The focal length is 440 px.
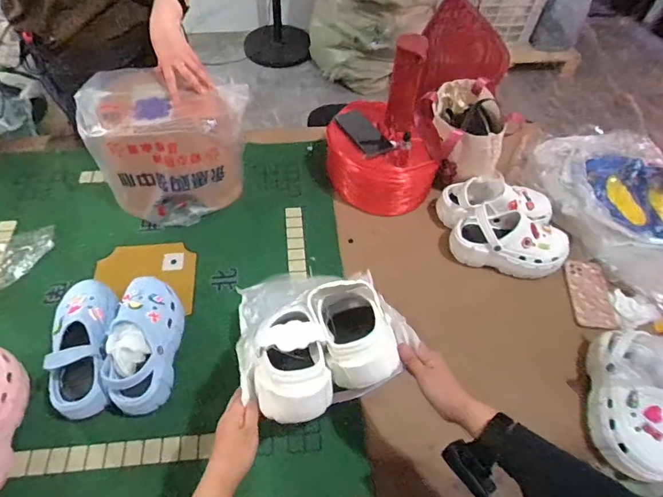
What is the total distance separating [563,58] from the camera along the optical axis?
1895 millimetres

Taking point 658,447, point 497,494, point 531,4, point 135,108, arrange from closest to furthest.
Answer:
point 497,494 < point 658,447 < point 135,108 < point 531,4

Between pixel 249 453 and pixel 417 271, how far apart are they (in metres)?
0.560

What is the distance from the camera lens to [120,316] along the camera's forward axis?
760 millimetres

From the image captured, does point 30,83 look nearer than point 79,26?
No

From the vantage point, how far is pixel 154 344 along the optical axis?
2.503 ft

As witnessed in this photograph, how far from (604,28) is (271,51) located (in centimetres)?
148.7

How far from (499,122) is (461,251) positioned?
0.919 ft

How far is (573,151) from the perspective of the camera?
103.6 cm

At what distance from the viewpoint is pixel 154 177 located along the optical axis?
91.2cm

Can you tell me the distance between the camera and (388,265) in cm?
98.0

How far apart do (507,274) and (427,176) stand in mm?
272

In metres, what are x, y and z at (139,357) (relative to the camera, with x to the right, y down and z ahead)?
(-0.324, 0.184, 0.745)

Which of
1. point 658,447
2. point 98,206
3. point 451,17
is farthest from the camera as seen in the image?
point 451,17

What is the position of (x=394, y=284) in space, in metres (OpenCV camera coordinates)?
(0.138, 0.078, 0.962)

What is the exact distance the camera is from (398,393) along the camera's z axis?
772 mm

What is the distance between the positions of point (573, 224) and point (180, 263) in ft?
2.821

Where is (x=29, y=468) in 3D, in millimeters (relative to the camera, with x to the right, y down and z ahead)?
(-485, 354, 707)

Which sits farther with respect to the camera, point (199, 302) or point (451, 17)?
point (451, 17)

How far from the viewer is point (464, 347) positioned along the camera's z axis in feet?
2.950

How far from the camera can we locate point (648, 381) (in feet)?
2.380

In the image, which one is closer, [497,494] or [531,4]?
[497,494]

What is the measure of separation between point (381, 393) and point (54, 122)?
43.93 inches
